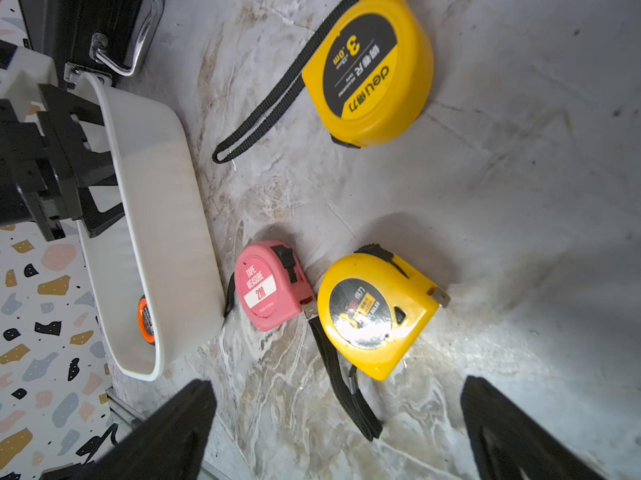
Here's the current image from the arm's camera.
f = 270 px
- Tell me how far it is between the surface at (299, 99) and the surface at (160, 115).
A. 2.9 in
B. 6.0 in
- B.
- What's the straight distance from the surface at (485, 220) over to the surface at (557, 320)?
A. 1.8 in
B. 0.9 in
- A.
- Distance from camera to the surface at (160, 115) minus distance to the surface at (485, 220): what is it?
A. 1.6 in
B. 2.9 in
C. 5.4 in
D. 9.9 in
- C.
- Please compute the straight-line distance between the surface at (307, 310) and the surface at (163, 408).
A. 4.1 in
B. 8.3 in
C. 16.7 in
D. 33.8 in
- A.
- How far does the camera sit from the surface at (307, 310)?
A. 3.4 in
B. 7.0 in
C. 14.4 in
- B.
- Quick one: depth of the surface at (299, 309)?
A. 4.5 in
B. 6.9 in
- B.
- Depth of the surface at (299, 99) from the viewer?
A. 13.6 in
B. 6.8 in
C. 27.1 in
D. 3.4 in
- B.
